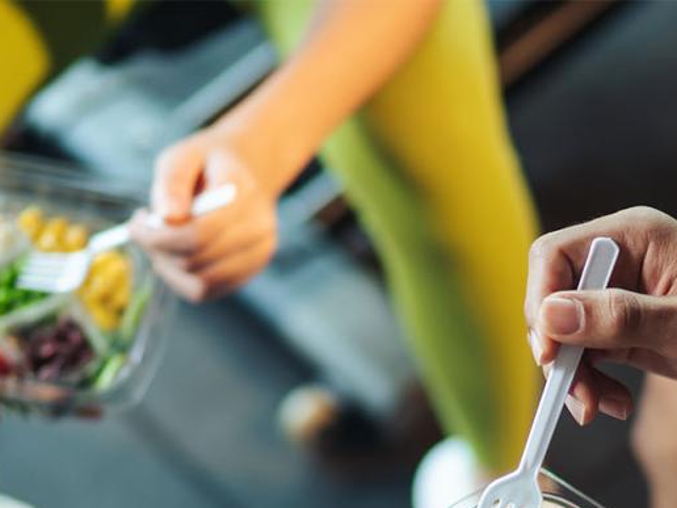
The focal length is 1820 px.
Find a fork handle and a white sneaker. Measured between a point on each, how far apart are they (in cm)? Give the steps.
Fork handle: at (566, 361), depth ≈ 71.9 cm
White sneaker: at (445, 479), depth ≈ 136.9 cm
Difference across the image ≈ 8.9 cm
Depth difference = 136.9 - 71.9 = 65.0 cm
Total distance = sqrt(difference across the image^2 + depth difference^2) = sqrt(8.9^2 + 65.0^2) = 65.6 cm
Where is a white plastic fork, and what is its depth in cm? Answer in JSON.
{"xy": [524, 482], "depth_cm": 75.4}
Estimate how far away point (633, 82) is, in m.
1.338
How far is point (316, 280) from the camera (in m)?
1.527
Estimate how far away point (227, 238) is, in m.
1.017
